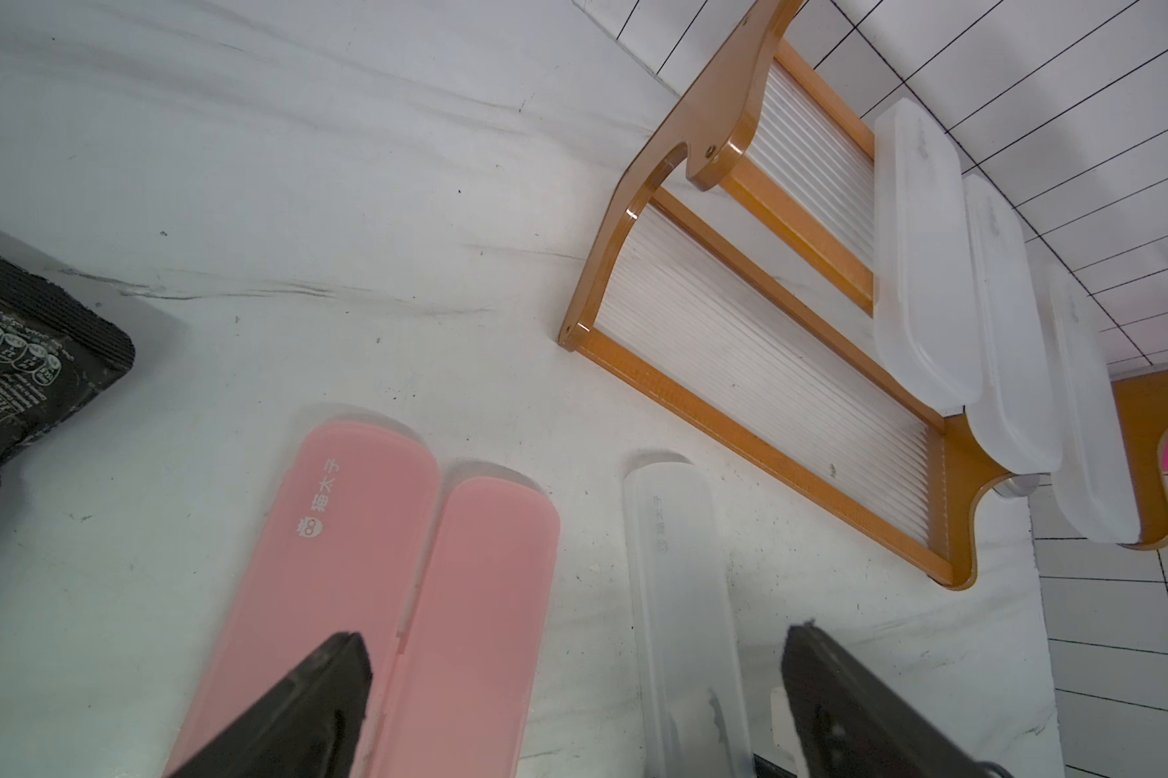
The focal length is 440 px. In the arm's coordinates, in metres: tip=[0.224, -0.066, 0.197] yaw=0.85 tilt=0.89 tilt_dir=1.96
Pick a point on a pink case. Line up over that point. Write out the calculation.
Pink case: at (332, 571)
Going straight down, the gripper lands at: (403, 583)
Offset right in the image ≈ -0.037 m
Offset up in the image ≈ 0.007 m
Image right, in the arm's axes = (cos(yaw), sin(yaw)) = (cos(0.85), sin(0.85)) = (0.660, 0.751)
Image up, in the arm's axes = (-sin(yaw), cos(yaw)) = (-0.751, 0.660)
Move = offset right × image right + offset up × image up = -0.037 × (0.660, 0.751) + 0.007 × (-0.751, 0.660) = (-0.030, -0.023) m
New position = tip + move = (0.224, -0.066) + (-0.030, -0.023) = (0.194, -0.089) m
Length of the move = √((-0.030)² + (-0.023)²) = 0.038 m
Lined up to begin with (within 0.02 m)? 0.038 ≥ 0.02, so no
